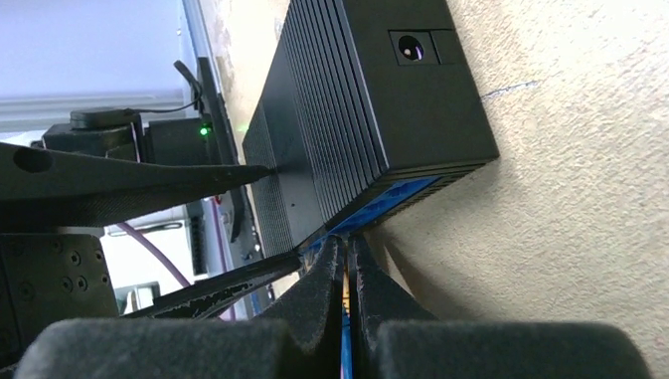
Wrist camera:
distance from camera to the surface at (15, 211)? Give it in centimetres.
roughly 12.2 cm

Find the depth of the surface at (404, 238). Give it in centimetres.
roughly 14.0 cm

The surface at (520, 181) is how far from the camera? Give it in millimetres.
roughly 91 mm

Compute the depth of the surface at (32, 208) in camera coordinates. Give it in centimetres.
roughly 12.4 cm

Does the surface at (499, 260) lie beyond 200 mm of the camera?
no

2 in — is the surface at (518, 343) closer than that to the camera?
yes

